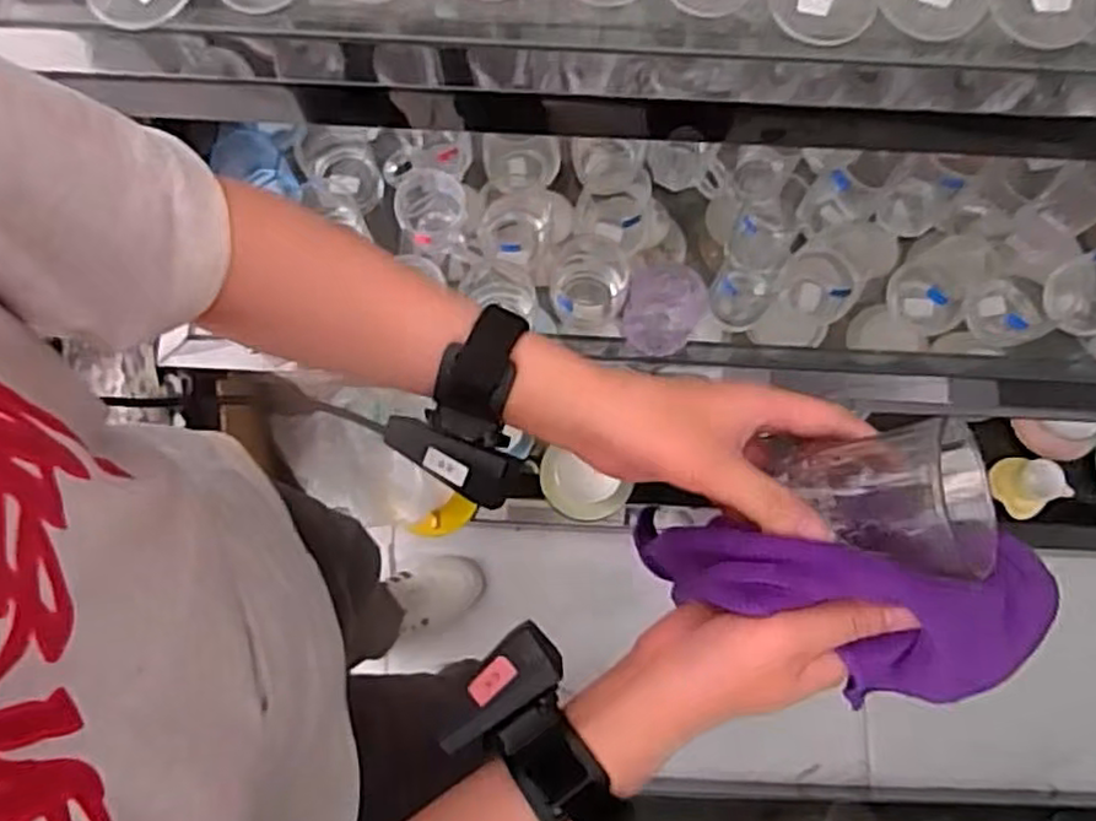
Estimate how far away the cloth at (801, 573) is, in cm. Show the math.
Edges: (642, 563), (1058, 589)
Real span ≈ 19.0 cm
Span in the image = sqrt((1058 - 642)^2 + (589 - 563)^2) = 417 px
Focal length ≈ 810 px
Distance from the camera = focal length * real span / span in the image = 810 * 19.0 / 417 = 36.9 cm
